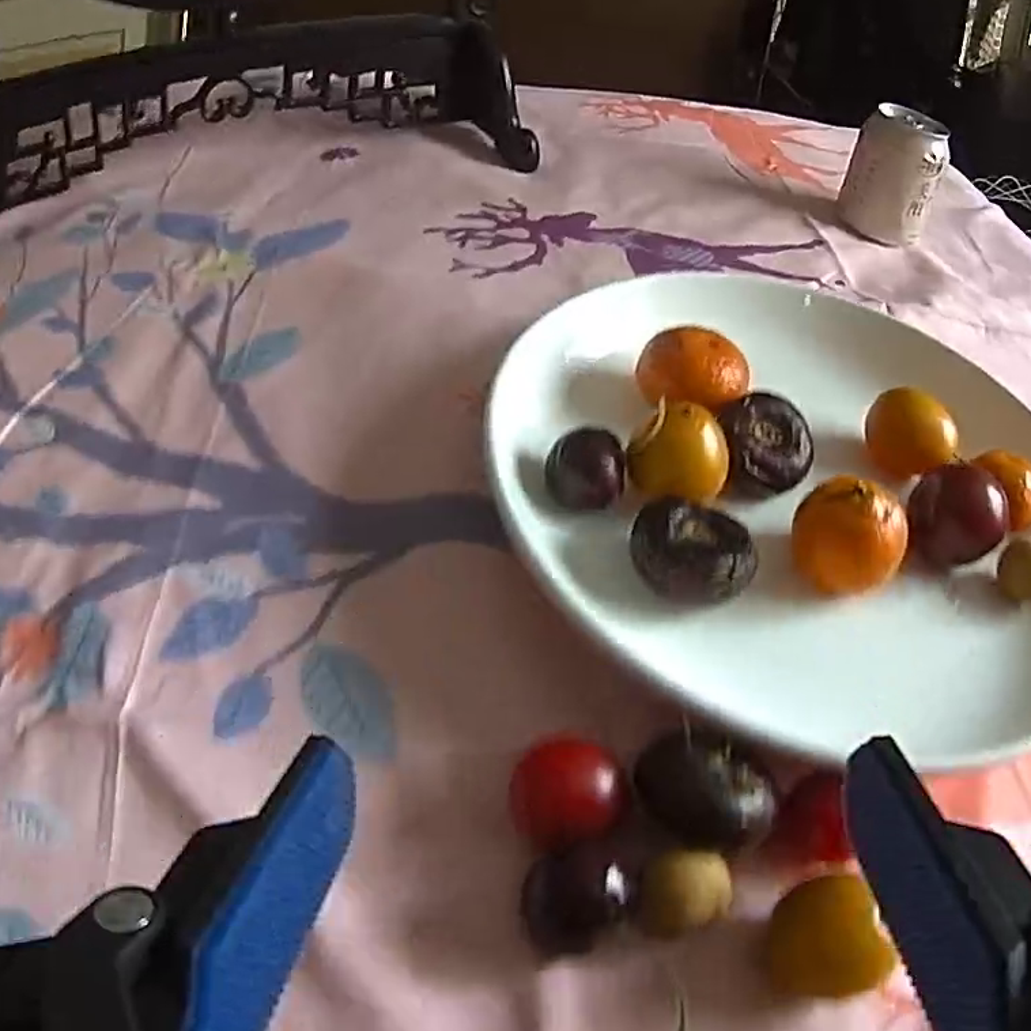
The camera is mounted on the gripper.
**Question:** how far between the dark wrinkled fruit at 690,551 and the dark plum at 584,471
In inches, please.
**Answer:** about 1.8 inches

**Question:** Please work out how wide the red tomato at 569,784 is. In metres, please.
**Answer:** about 0.031 metres

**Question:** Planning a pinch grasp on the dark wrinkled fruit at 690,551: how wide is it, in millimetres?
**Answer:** about 42 millimetres

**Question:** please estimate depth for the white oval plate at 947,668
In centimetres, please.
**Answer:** about 27.4 centimetres

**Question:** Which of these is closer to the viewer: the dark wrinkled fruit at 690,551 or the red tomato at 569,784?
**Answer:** the red tomato

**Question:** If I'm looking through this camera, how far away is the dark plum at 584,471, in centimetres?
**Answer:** about 27.9 centimetres

